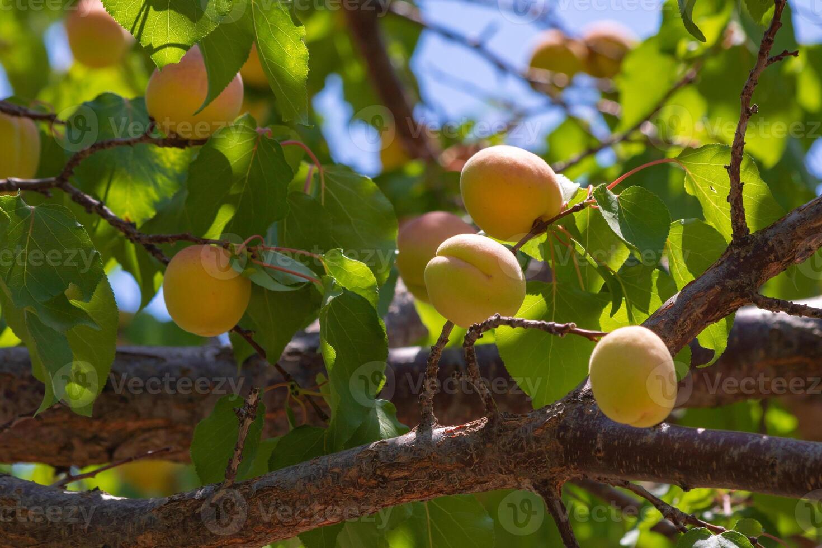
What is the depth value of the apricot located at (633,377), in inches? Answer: 18.0 in
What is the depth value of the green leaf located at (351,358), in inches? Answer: 22.9 in
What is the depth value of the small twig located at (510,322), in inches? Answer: 19.5 in
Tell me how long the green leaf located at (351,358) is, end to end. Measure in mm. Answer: 74 mm
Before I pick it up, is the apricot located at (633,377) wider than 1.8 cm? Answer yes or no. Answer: yes
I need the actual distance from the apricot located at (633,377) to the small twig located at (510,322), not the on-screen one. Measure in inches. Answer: 2.4 in
